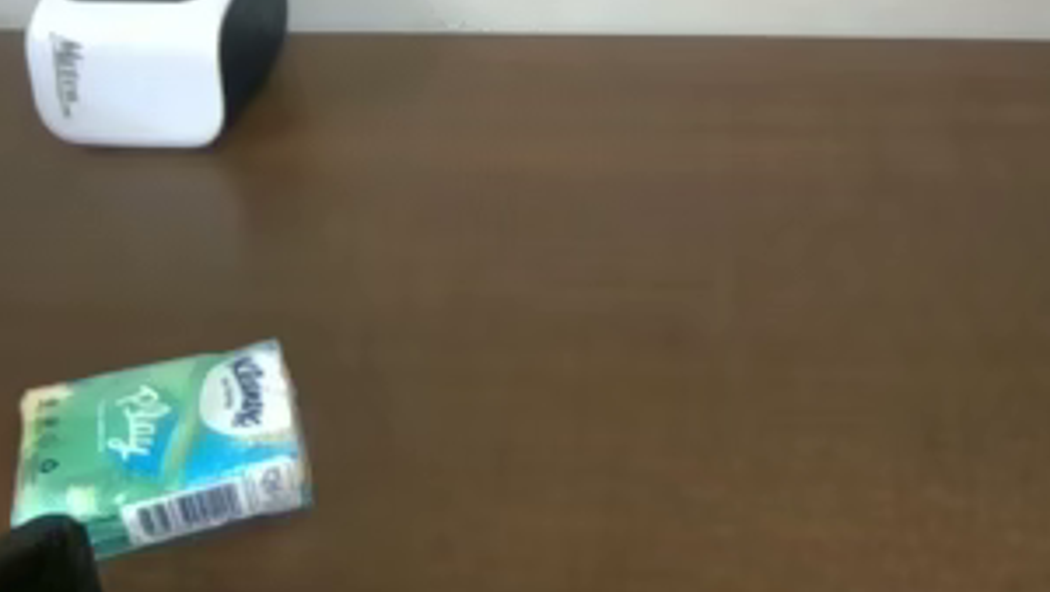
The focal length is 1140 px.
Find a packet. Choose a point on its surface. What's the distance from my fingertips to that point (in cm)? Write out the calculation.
Where the fingertips would meet: at (641, 581), depth ≈ 9.5 cm
Packet: at (159, 453), depth ≈ 31.2 cm
Forward = object depth − fingertip depth = 31.2 − 9.5 = 21.7 cm
Right of the fingertips ≈ -13.4 cm
Down from the fingertips ≈ 4.5 cm
Straight-line distance = √(forward² + right² + down²) = √(21.7² + (-13.4)² + 4.5²) = 25.9 cm
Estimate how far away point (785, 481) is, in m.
0.335
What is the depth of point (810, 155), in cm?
51.0
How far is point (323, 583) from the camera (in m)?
0.304
